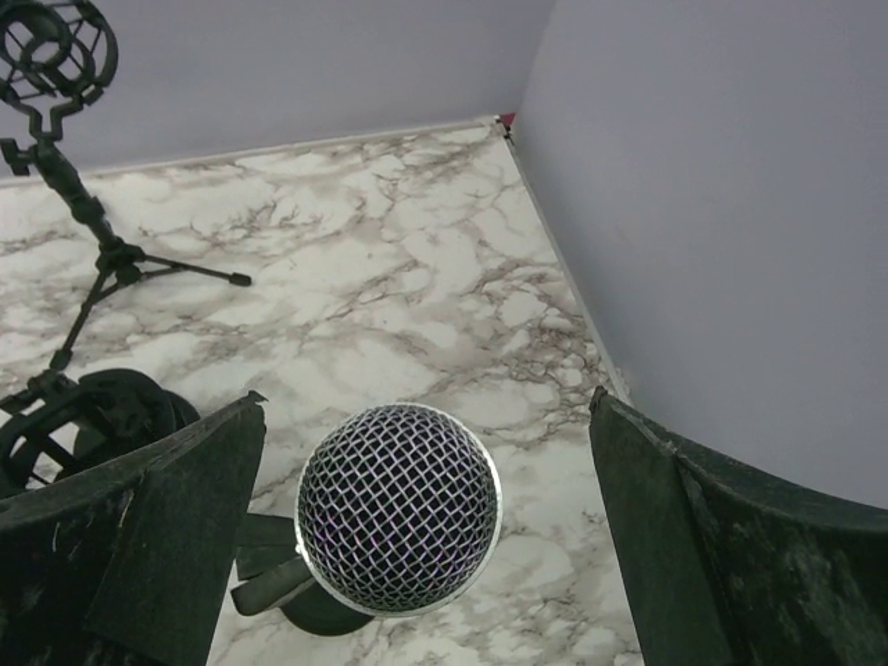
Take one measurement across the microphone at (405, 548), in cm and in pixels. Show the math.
True size ≈ 4.8 cm
Endpoints: (297, 486), (469, 585)
Size in pixels = √((469 - 297)² + (585 - 486)²) = 198 px
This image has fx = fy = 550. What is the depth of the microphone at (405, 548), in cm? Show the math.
Depth = focal length × true size / size in pixels = 550 × 4.8 / 198 = 13.3 cm
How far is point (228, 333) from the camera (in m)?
0.563
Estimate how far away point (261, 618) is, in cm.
46.5
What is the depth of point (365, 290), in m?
0.609
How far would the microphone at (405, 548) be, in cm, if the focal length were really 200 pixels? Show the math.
Depth = focal length × true size / size in pixels = 200 × 4.8 / 198 = 4.8 cm
